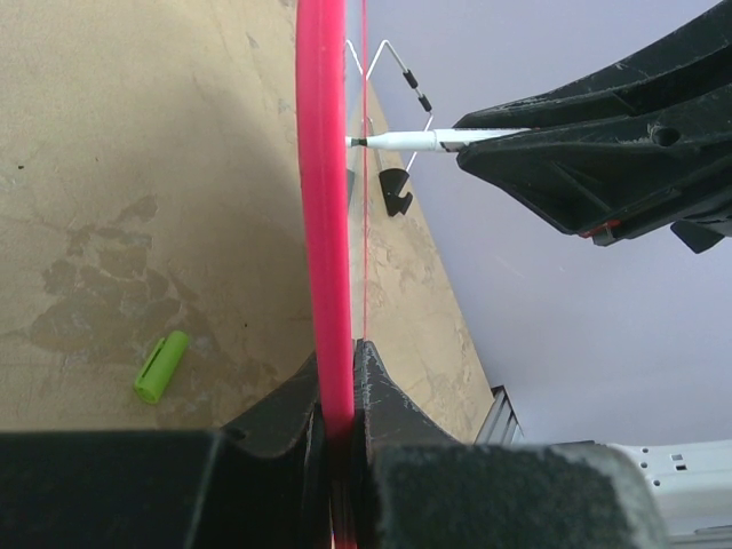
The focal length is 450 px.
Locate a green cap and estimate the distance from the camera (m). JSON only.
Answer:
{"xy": [161, 366], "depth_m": 0.236}

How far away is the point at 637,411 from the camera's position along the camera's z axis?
0.698 metres

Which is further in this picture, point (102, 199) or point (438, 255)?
point (438, 255)

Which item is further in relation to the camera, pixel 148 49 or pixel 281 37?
pixel 281 37

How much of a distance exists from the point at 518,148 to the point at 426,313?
437 millimetres

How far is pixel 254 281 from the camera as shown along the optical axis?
0.333 m

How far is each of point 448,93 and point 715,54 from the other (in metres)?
0.606

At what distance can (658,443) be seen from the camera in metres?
0.694

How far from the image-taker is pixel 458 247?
77.6cm

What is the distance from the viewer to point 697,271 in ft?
2.089

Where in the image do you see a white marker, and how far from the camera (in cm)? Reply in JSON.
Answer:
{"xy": [400, 141], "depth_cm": 18.4}

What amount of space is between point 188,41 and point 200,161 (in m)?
0.119

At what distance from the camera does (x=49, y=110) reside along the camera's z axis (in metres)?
0.240

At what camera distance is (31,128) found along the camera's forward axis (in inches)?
8.96

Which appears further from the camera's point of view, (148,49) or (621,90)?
(148,49)

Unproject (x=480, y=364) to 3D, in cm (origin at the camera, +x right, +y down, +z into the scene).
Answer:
(17.9, 14.3, 74.3)

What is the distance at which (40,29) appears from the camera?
252 mm

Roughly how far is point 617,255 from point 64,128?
0.696 meters

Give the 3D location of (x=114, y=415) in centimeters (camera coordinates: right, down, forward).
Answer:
(-12.5, 6.7, 21.4)
